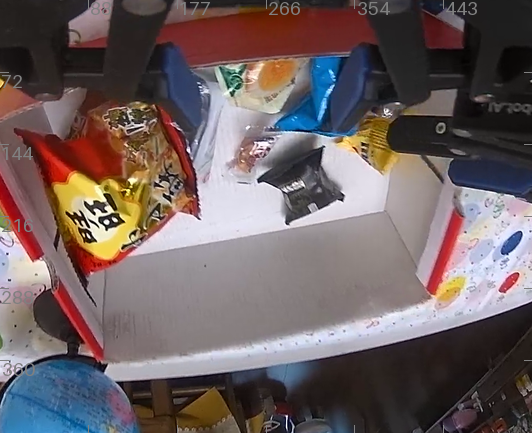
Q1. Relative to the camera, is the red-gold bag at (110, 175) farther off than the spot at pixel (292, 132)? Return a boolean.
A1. false

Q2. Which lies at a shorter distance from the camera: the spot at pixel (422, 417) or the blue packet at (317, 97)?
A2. blue packet at (317, 97)

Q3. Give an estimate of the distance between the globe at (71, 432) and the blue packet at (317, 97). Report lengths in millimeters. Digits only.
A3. 308

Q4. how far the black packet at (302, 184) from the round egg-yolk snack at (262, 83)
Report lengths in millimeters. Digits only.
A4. 96

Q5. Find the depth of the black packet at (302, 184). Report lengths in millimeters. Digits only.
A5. 319

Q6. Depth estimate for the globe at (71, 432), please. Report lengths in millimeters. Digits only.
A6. 271

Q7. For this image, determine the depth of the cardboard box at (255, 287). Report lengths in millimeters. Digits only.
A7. 345

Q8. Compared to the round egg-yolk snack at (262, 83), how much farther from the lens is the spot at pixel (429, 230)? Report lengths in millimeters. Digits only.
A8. 60

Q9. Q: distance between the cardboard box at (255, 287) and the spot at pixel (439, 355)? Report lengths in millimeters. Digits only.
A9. 2700

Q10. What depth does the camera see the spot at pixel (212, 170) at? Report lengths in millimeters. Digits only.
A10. 330

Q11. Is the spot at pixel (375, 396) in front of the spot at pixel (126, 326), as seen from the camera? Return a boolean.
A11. false

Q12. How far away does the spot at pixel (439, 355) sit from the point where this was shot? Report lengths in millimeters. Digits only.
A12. 2590

